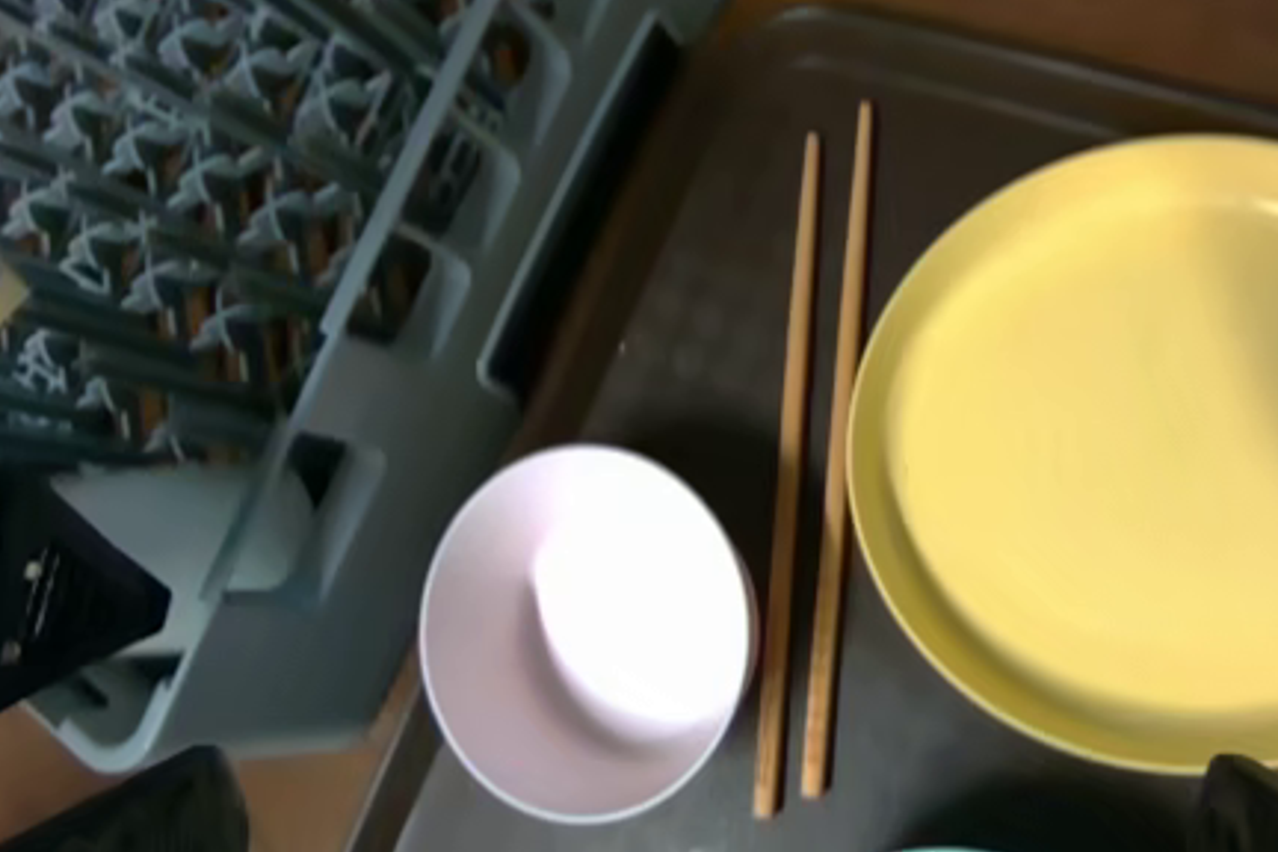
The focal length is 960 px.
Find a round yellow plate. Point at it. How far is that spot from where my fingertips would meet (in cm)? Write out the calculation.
Where the fingertips would meet: at (702, 836), depth ≈ 9.5 cm
Round yellow plate: at (1208, 418), depth ≈ 29.0 cm
Ahead = object depth − fingertip depth = 29.0 − 9.5 = 19.5 cm
Right of the fingertips ≈ 15.3 cm
Down from the fingertips ≈ -5.5 cm
Straight-line distance = √(ahead² + right² + down²) = √(19.5² + 15.3² + (-5.5)²) = 25.4 cm
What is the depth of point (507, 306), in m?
0.354
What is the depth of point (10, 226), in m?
0.489
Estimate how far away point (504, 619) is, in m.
0.354
